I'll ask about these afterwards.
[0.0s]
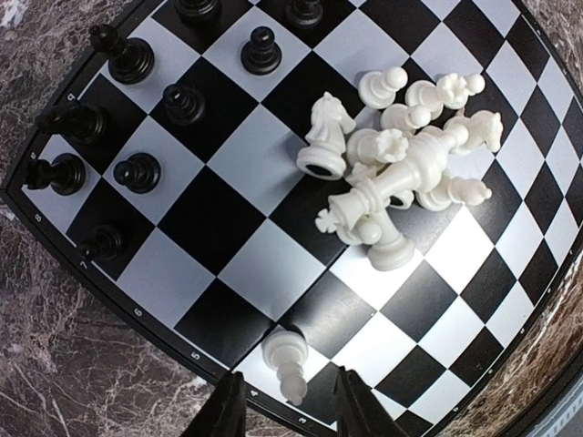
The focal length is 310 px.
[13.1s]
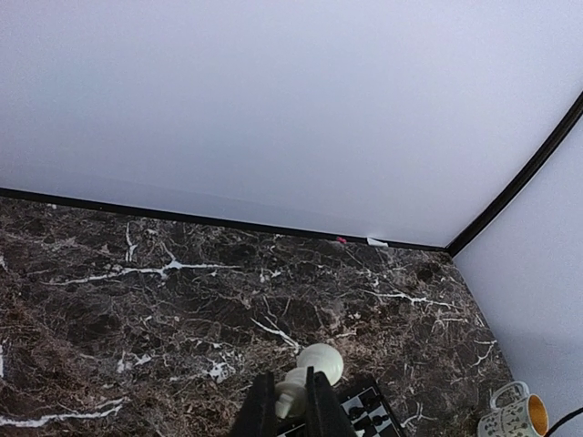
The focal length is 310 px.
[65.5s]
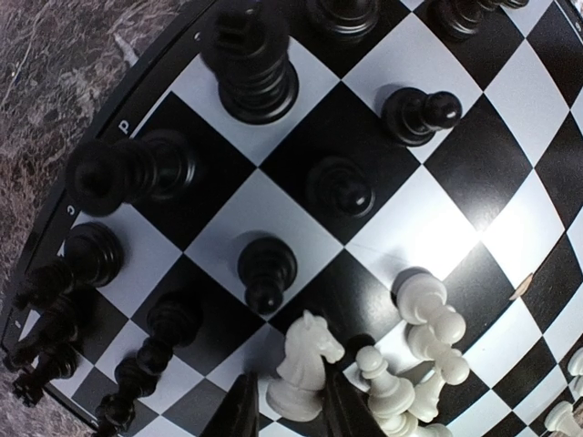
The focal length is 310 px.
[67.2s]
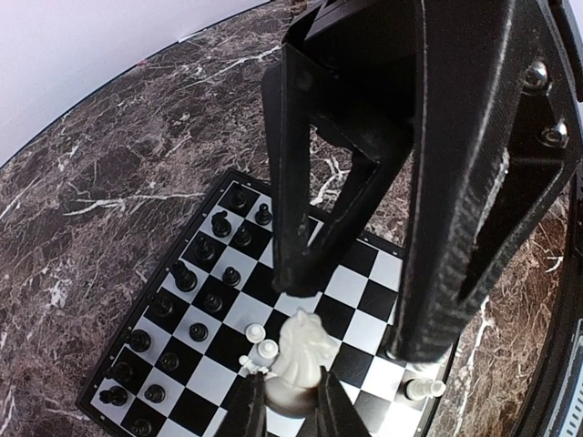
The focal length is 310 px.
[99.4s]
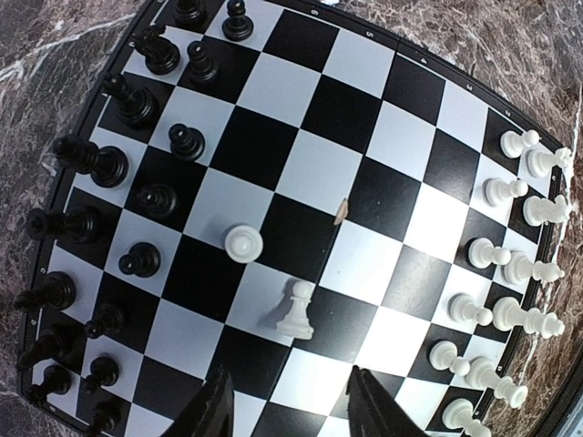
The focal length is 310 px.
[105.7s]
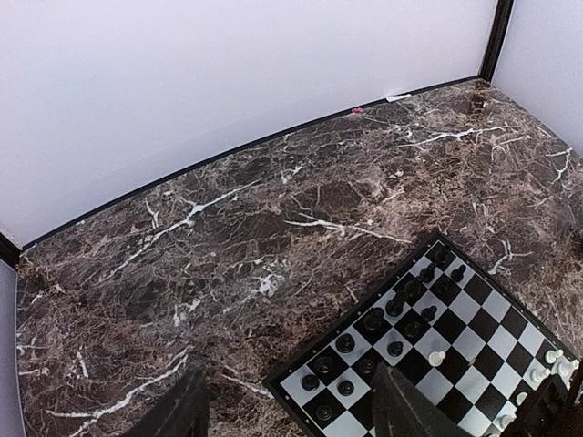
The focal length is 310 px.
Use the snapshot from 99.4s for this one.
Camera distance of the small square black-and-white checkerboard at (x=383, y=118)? Somewhere near 14.2cm.
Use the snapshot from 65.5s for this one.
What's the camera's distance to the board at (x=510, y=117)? Around 7.6cm.
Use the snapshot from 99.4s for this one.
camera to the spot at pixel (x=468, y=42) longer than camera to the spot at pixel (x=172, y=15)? Yes.
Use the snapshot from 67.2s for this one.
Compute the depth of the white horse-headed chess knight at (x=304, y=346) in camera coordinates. Maybe 8.4cm.
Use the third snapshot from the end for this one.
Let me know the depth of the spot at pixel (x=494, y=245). Its depth is about 6.2cm.
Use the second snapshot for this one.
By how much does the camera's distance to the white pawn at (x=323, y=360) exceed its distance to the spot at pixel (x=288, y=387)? Approximately 2.4cm.
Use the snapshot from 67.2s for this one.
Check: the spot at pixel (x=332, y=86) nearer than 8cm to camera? No.
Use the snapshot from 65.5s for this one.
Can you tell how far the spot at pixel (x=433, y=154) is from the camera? Close to 7.9cm.
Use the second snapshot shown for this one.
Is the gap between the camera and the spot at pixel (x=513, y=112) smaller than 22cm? No.
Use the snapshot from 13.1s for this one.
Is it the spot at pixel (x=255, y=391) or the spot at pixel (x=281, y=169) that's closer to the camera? Looks like the spot at pixel (x=255, y=391).
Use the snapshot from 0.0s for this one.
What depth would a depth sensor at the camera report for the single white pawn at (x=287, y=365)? The single white pawn at (x=287, y=365) sits about 10.6cm away.
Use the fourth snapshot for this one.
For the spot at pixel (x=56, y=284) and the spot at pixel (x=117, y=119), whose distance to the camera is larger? The spot at pixel (x=117, y=119) is the more distant one.
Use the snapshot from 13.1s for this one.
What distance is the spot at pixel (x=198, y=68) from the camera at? The camera is 34.6cm from the spot at pixel (x=198, y=68).
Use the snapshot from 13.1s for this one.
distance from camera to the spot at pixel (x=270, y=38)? I'd say 33.9cm.
